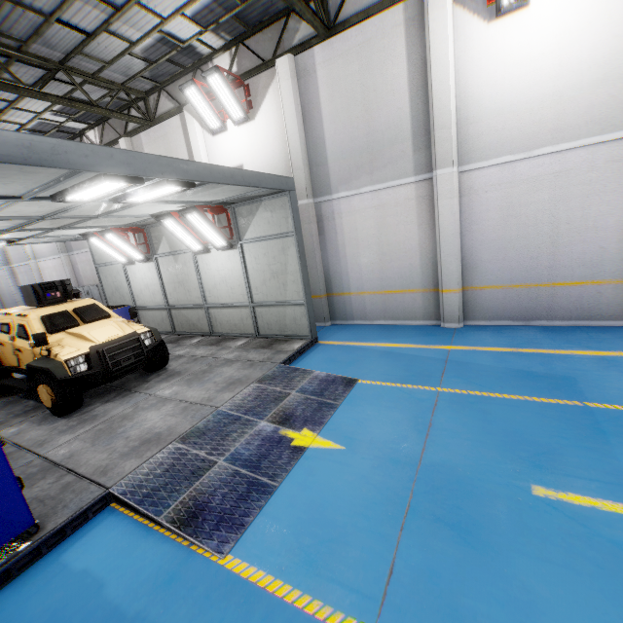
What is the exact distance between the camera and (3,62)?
8.32 metres

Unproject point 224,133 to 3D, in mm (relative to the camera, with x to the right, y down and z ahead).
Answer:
(-2980, -6077, 10656)

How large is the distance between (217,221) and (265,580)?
862cm

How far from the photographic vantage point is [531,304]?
780 centimetres

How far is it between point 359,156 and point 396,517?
8.54 meters

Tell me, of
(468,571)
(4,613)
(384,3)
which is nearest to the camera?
(468,571)

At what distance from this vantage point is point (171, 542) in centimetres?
340

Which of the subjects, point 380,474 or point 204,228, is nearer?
point 380,474

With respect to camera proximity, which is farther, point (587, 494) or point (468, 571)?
point (587, 494)

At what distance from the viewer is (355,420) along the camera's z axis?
5.10 meters

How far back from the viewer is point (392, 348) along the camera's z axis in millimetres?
7840

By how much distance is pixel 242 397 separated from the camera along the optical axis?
6.05 metres

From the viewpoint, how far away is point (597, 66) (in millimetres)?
6184

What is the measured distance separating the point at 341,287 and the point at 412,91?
5.51 m

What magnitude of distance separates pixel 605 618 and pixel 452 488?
1.41 meters

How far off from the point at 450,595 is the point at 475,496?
1110 millimetres

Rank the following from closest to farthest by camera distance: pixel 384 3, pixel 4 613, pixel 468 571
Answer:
pixel 468 571 < pixel 4 613 < pixel 384 3

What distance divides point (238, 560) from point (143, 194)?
557 cm

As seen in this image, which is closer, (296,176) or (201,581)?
(201,581)

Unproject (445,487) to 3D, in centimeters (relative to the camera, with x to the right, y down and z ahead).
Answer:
(154, 202, 358)

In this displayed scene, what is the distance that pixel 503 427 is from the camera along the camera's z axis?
4.40 meters

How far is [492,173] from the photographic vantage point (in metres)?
7.45

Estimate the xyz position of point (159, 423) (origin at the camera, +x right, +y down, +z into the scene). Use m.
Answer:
(-2.69, 1.99, 5.50)
